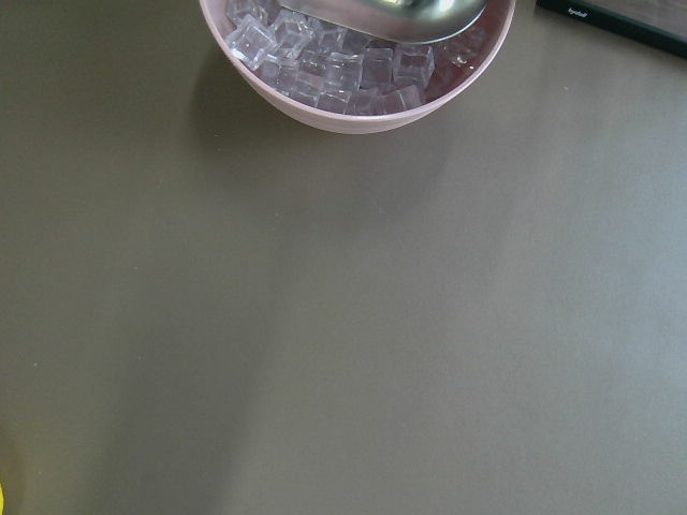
> How much distance separates the camera from the point at (644,396)? A rough figure will do. Write numbers in words.
Thirty-eight centimetres
> How much distance separates the camera from the point at (414,452)? A rough figure will do. Write numbers in words.
Thirty-six centimetres
> How much distance separates the camera from the point at (181,321)? A rough figure will do. Write numbers in words.
Thirty-six centimetres
> How much distance separates the camera from the point at (186,358)? A rough figure will do. Write numbers in words.
Thirty-six centimetres
> How much distance separates the camera from the point at (490,163)? A rough figure will do. Write numbers in words.
Thirty-nine centimetres
